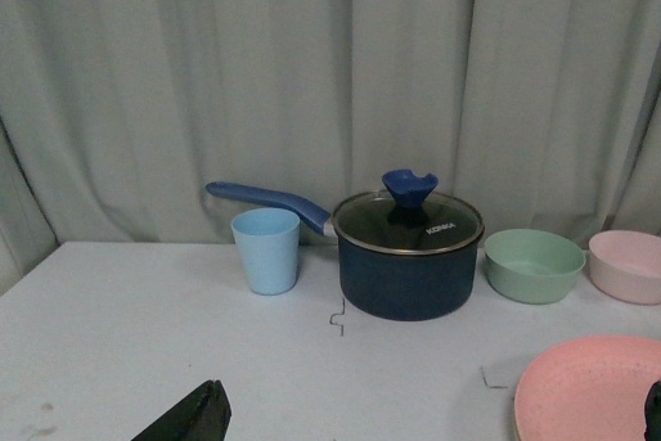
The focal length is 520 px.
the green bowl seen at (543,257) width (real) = 11.3cm
